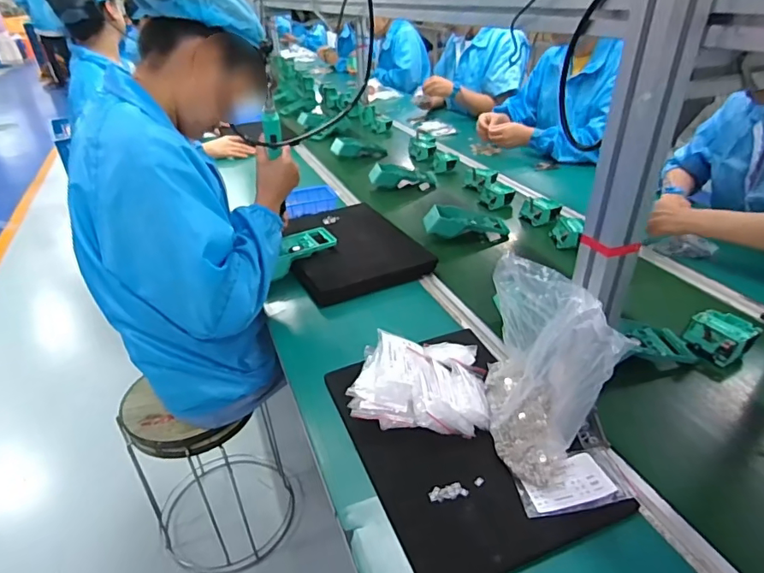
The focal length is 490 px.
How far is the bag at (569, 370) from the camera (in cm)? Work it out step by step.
Edges: (541, 264), (541, 487)
True span ≈ 25.0 cm
Apparent span = 487 − 264 = 223 px
Distance = focal length × true span / apparent span = 490 × 25.0 / 223 = 54.9 cm
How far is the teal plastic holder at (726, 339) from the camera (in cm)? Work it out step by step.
Edges: (690, 319), (747, 352)
True span ≈ 9.8 cm
Apparent span = √((747 − 690)² + (352 − 319)²) = 66 px
Distance = focal length × true span / apparent span = 490 × 9.8 / 66 = 72.8 cm
